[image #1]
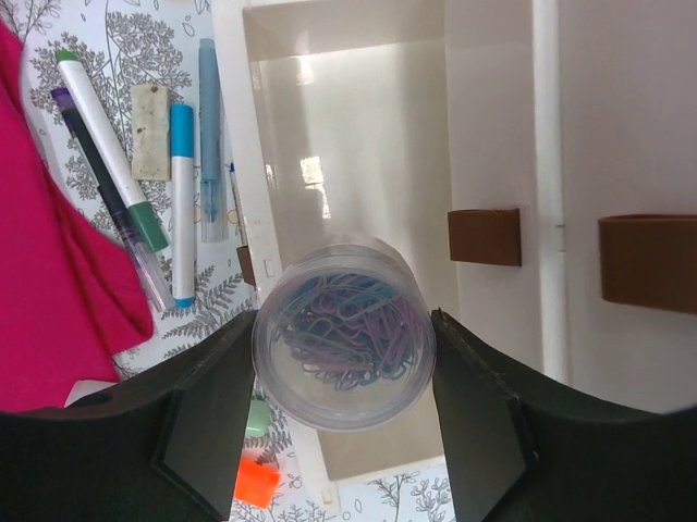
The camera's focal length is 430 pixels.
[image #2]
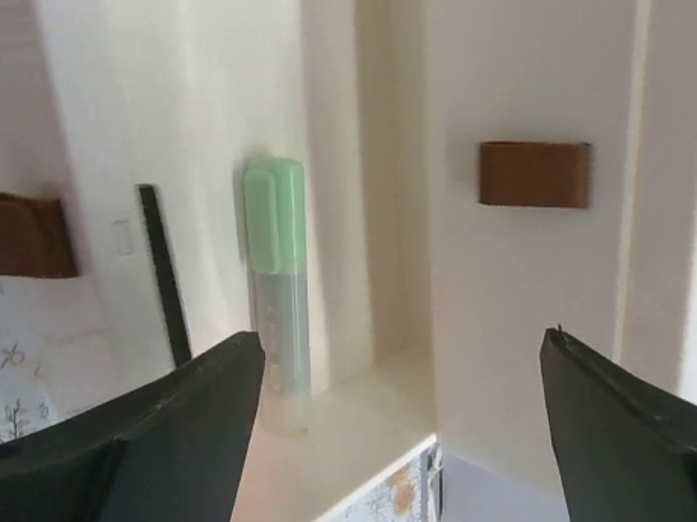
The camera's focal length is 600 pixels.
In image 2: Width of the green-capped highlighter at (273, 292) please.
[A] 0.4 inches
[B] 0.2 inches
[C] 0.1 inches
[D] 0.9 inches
D

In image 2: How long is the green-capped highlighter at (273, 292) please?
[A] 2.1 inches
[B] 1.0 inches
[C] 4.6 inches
C

